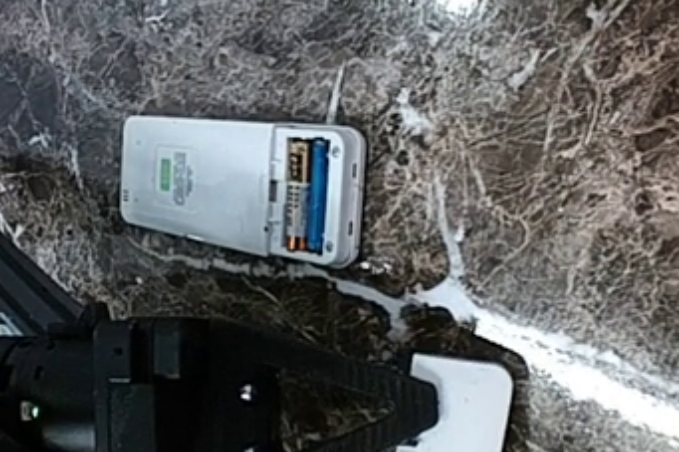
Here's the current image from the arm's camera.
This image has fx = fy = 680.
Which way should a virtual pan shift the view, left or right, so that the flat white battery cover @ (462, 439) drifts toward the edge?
left
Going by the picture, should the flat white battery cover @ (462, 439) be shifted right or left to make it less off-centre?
left
